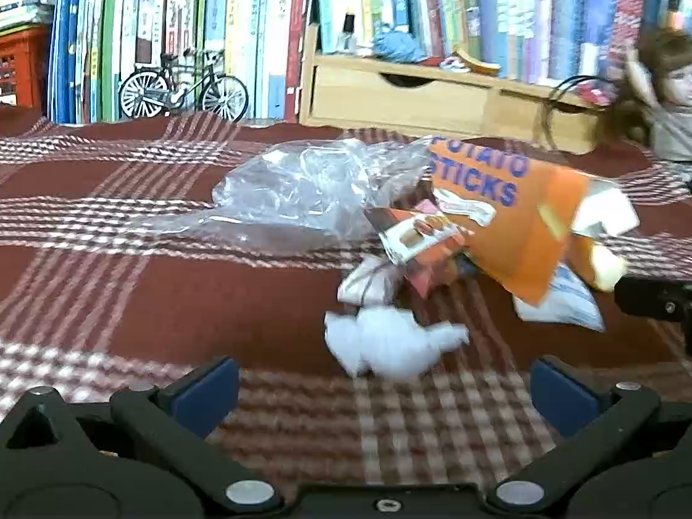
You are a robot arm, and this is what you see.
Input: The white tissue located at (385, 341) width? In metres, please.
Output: about 0.032 m
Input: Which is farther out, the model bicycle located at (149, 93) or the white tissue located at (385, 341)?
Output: the model bicycle
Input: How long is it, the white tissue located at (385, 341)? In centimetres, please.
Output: about 5.9 cm
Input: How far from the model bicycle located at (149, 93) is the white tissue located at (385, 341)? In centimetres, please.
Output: about 49.7 cm
